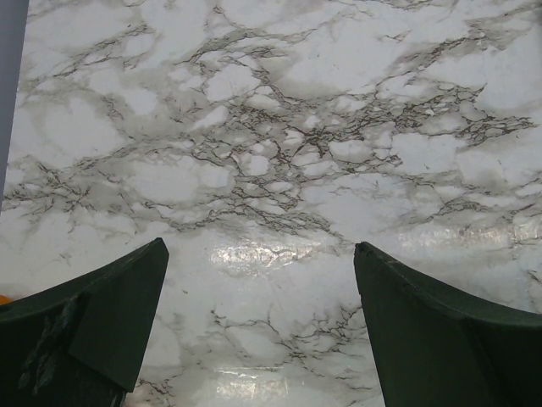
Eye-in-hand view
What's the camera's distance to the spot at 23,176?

about 36.9cm

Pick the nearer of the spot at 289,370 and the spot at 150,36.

the spot at 289,370

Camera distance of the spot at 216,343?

about 30.1cm

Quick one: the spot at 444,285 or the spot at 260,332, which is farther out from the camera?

the spot at 260,332

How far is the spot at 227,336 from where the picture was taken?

about 30.1cm

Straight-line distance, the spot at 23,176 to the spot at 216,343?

about 28.7cm

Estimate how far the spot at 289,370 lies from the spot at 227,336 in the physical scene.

about 6.3cm

